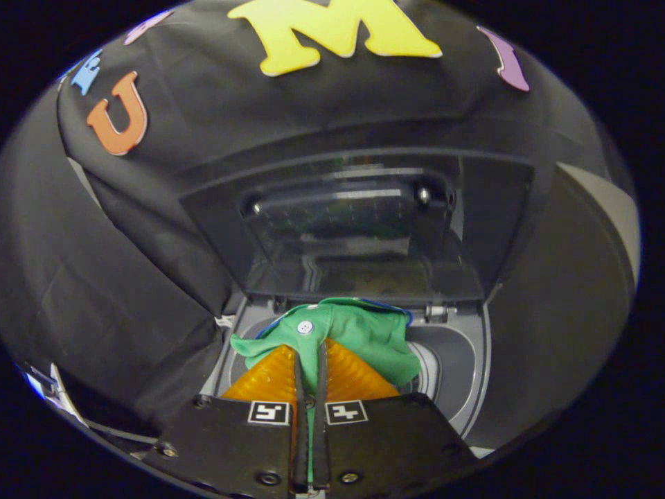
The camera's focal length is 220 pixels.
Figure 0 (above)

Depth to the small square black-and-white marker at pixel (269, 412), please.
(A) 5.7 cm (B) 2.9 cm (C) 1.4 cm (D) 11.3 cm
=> A
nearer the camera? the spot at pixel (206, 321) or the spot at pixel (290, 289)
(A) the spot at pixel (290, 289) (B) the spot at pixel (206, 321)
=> A
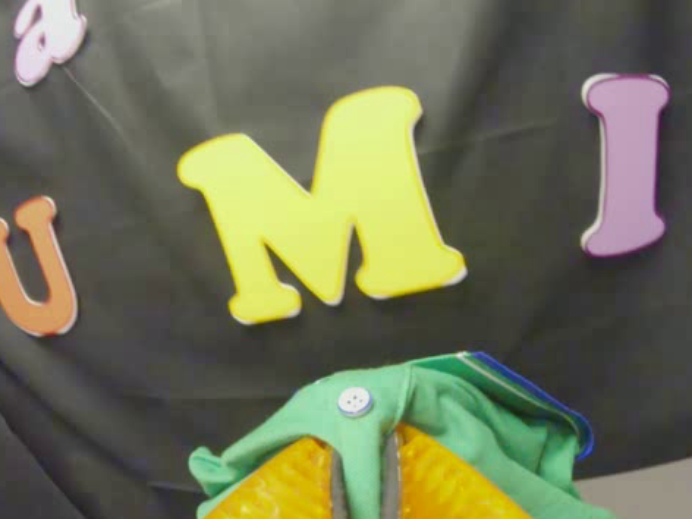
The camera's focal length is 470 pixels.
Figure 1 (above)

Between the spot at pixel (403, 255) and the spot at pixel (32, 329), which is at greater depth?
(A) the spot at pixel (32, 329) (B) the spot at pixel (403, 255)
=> A
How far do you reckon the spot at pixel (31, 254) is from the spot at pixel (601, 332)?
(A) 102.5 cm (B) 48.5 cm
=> A
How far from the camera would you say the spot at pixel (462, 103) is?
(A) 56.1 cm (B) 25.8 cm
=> A
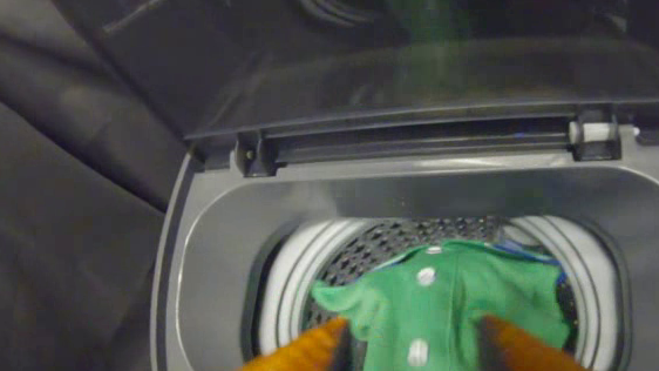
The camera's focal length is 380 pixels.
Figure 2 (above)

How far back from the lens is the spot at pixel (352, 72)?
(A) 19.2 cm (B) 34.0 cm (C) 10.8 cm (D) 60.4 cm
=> A
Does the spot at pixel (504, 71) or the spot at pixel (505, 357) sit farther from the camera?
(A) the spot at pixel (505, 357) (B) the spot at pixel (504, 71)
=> B
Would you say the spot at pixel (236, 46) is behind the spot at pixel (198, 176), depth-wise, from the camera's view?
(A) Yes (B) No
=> B
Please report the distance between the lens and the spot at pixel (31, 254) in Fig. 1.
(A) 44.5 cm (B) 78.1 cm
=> B
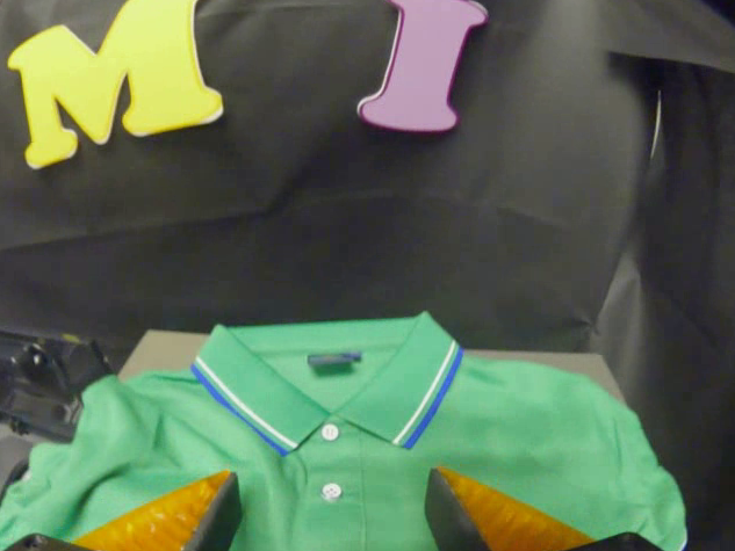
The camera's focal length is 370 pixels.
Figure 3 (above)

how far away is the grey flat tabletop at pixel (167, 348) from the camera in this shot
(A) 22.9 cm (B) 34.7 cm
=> A
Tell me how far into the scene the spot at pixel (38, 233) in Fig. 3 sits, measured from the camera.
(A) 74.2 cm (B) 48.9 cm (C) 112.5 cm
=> B
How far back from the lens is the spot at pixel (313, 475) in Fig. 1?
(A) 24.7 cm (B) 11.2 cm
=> B
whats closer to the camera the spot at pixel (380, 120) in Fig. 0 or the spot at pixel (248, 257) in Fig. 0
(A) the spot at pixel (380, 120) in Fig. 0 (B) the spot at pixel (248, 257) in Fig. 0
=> B
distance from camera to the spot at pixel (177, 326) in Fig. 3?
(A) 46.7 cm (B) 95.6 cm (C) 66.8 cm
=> C
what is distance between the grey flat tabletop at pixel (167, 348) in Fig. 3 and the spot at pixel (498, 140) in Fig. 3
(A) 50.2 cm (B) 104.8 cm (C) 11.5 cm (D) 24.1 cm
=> A
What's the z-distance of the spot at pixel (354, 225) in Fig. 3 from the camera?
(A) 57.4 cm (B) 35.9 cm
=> A
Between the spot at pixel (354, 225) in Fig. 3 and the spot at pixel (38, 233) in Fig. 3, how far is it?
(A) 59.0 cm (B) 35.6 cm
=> A
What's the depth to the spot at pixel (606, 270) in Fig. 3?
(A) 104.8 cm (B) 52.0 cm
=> B
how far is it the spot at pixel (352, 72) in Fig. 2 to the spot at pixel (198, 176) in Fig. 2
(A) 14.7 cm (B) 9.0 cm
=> A
